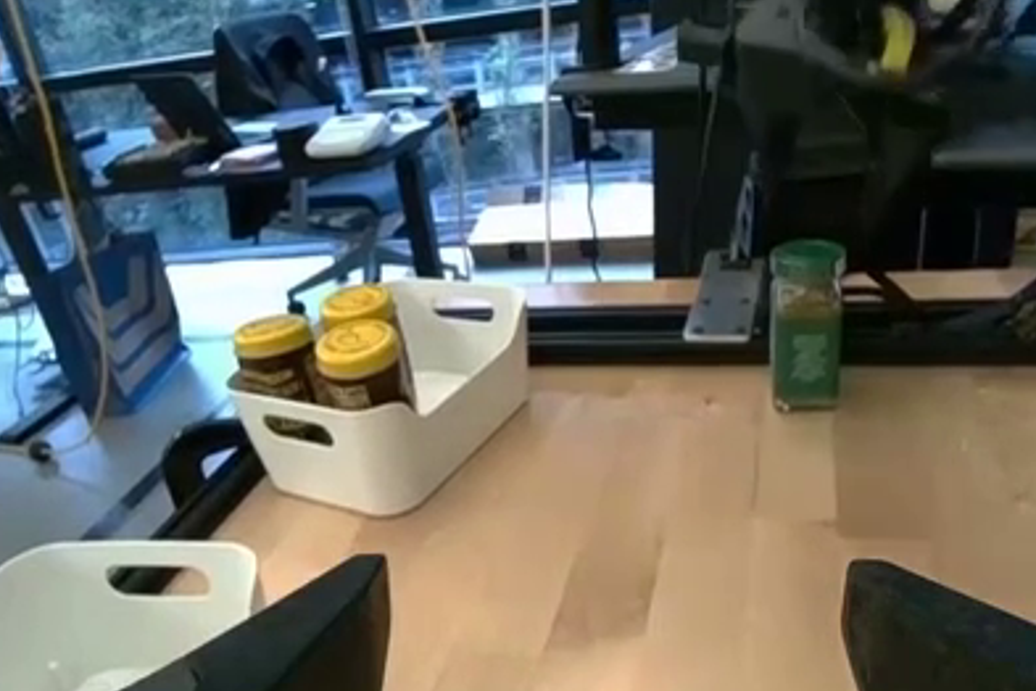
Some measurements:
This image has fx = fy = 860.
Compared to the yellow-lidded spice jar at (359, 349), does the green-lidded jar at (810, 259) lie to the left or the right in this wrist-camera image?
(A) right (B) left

(A)

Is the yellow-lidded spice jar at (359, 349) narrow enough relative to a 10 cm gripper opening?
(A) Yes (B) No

(A)

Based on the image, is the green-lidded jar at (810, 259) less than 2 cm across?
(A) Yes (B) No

(B)

